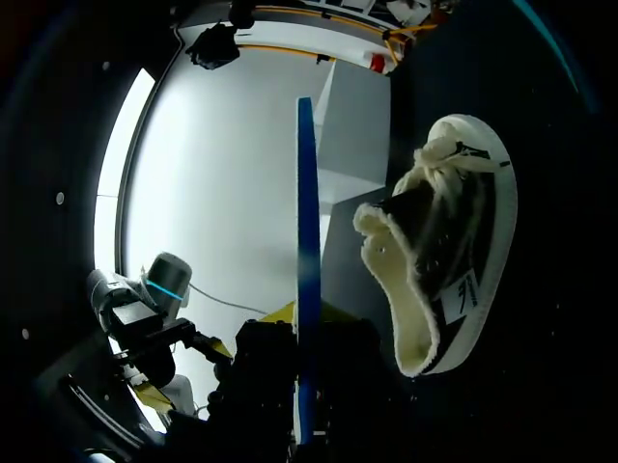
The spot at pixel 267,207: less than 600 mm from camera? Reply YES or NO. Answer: NO
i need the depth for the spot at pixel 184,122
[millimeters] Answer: 1391
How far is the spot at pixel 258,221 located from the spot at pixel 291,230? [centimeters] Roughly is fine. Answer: 27
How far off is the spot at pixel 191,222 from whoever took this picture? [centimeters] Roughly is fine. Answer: 147
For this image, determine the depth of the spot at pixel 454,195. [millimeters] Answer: 111
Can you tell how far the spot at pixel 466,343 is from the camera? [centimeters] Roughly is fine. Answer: 11
